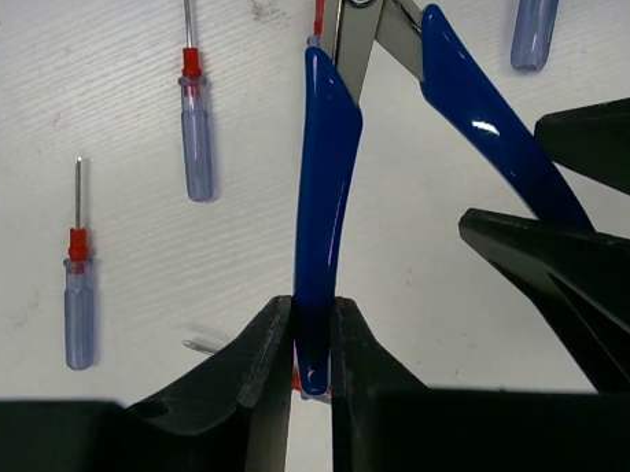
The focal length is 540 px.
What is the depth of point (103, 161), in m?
0.308
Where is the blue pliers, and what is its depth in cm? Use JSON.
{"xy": [369, 10], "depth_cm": 11.7}
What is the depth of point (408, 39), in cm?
12.1
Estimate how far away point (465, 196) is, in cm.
32.0
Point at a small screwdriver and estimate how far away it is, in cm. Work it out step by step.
Position in the image: (80, 266)
Edges: (76, 158), (80, 369)
Size in the image = √((80 - 76)² + (369 - 158)²) = 211 px
Actual size ≈ 12.6 cm
Distance = focal length · actual size / size in the image = 540 · 12.6 / 211 = 32.2 cm
